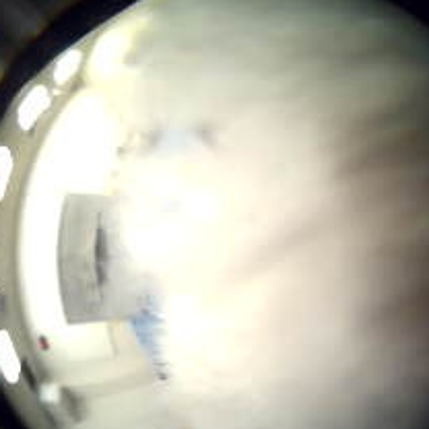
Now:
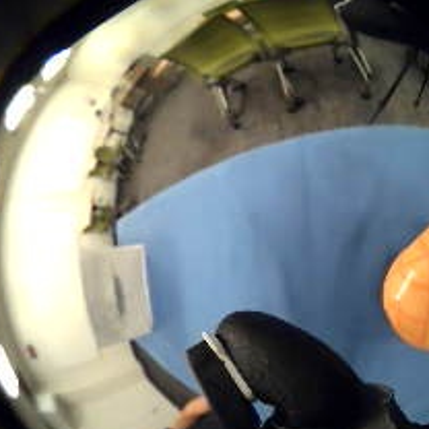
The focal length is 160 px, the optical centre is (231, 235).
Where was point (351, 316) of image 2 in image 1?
out of view
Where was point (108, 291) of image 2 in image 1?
[86, 248]
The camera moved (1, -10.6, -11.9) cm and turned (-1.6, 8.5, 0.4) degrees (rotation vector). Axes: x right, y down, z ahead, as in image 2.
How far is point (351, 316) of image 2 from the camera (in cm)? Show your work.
Match in image 1: out of view, so can't triangulate
Estimated depth ~ 12.4 cm
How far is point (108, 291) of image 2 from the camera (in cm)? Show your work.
Match in image 1: (86, 248)
Lens distortion: too large to triangulate
Estimated depth ~ 28.3 cm
